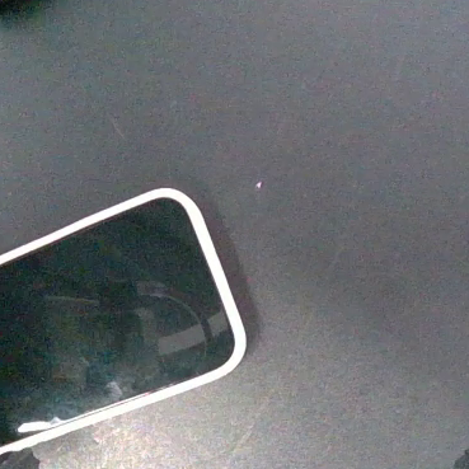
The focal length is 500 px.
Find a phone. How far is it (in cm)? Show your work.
Position in the image: (107, 317)
Edge pixels: (22, 247), (89, 423)
Size in the image = sqrt((89 - 22)^2 + (423 - 247)^2) = 188 px
True size ≈ 7.6 cm
Depth = focal length * true size / size in the image = 500 * 7.6 / 188 = 20.2 cm
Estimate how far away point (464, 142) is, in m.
0.18
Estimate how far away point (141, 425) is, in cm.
20.2
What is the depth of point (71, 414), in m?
0.20
